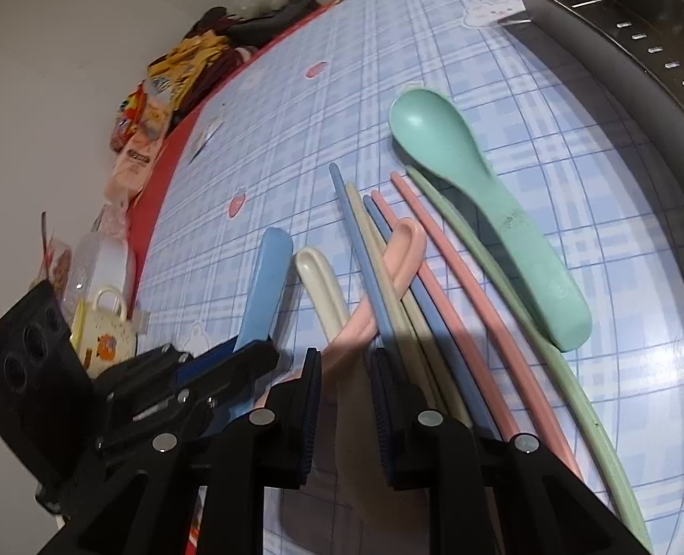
Which one is more in the foreground, pixel <130, 344> or pixel <479, 24>? Use a full sentence.
Pixel <130, 344> and pixel <479, 24> differ in depth, and the closer of them is pixel <479, 24>.
how far away is pixel <302, 528> from the camera in this shot
Use a full sentence.
The camera is separated from pixel <302, 528> by 13 centimeters.
Is pixel <350, 191> set back farther from the camera than pixel <421, 545>? Return a boolean.
True
Which lies at a shorter distance from the camera: pixel <113, 371> or pixel <563, 354>? Use a full sentence.
Of pixel <113, 371> and pixel <563, 354>, the lower depth value goes to pixel <563, 354>.
Tell me the distance between pixel <563, 354> and pixel <479, 24>. Use a full sentence.
The distance of pixel <563, 354> from pixel <479, 24> is about 23 centimeters.
Measure the straight-line distance from pixel <130, 344> to pixel <421, 545>. Use a full sentence.
As the crow flies, pixel <130, 344> to pixel <421, 545> is 37 centimeters.
